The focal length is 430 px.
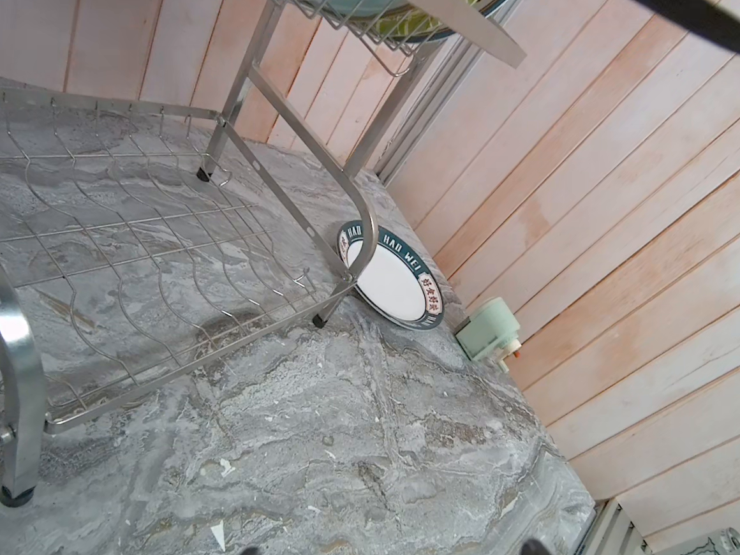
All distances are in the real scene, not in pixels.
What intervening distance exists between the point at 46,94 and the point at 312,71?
0.385 metres

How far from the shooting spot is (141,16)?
539 mm

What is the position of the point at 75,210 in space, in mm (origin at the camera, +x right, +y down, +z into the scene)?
(-275, -56, 427)

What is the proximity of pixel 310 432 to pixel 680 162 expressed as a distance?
2.085ft

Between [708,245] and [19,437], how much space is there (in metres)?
0.780

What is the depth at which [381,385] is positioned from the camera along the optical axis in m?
0.514

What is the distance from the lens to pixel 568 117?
0.729 meters

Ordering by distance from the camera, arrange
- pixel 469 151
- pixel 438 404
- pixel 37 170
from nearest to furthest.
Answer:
pixel 37 170, pixel 438 404, pixel 469 151

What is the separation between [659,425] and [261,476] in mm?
622

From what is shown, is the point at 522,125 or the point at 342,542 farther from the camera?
the point at 522,125

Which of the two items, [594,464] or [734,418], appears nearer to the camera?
[734,418]

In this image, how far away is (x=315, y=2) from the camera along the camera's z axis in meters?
0.248

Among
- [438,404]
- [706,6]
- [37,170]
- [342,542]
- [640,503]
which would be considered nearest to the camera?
[706,6]

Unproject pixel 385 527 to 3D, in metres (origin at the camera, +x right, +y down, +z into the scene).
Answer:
(0.015, 0.225, 0.391)

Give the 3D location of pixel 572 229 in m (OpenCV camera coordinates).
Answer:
(0.346, -0.073, 0.724)

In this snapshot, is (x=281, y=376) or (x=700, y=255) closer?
(x=281, y=376)

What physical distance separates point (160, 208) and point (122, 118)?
5.53 inches

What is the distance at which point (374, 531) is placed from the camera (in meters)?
0.383

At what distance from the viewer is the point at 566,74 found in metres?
0.730

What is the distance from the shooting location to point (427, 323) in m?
0.638

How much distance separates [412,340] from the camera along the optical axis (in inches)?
24.12

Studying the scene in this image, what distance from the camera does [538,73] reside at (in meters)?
0.760

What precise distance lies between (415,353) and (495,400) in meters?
0.158
